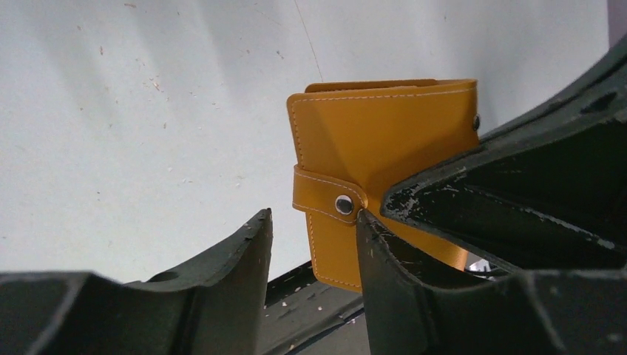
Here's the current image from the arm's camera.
distance left right from fingers to the orange leather at column 377, row 129?
Answer:
2.7 cm to the right.
Ignoring left-right and up-down, how far ahead of the fingers along the gripper's axis is the orange leather at column 377, row 129?
Answer:
Still 1.6 cm.
